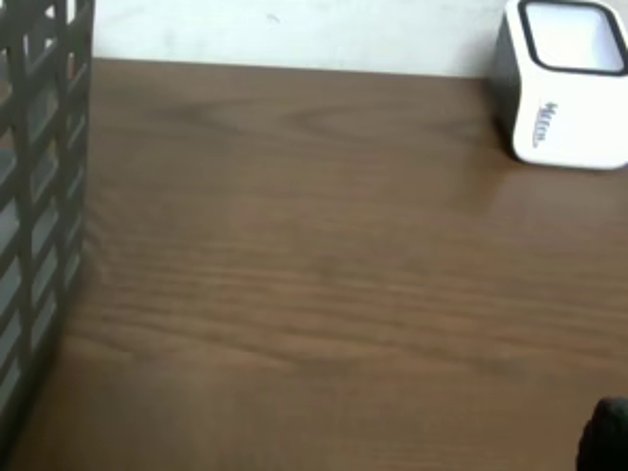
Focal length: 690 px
Question: For this image, determine the depth of the spot at pixel (228, 45). Use centimetres.
Answer: Roughly 57.9 cm from the viewpoint.

Question: Depth-wise, which is further back, the spot at pixel (310, 92) or the spot at pixel (168, 310)?
Answer: I think the spot at pixel (310, 92).

Question: What depth would a depth sensor at the camera report for the spot at pixel (554, 323)? Use centimetres.
Answer: It's about 36.7 cm away.

Question: dist the spot at pixel (310, 92) to the spot at pixel (554, 323)? Use centimetres.
Answer: approx 27.7 cm

Question: What's the range from the camera to the spot at pixel (26, 338)? Use centimetres.
Answer: Somewhere near 26.1 cm.

Question: the spot at pixel (153, 223) further than 31 cm from cam
True or false?
Answer: True

Question: How far does the camera sit from the spot at pixel (501, 115)? Use centimetres.
Answer: Somewhere near 53.4 cm.

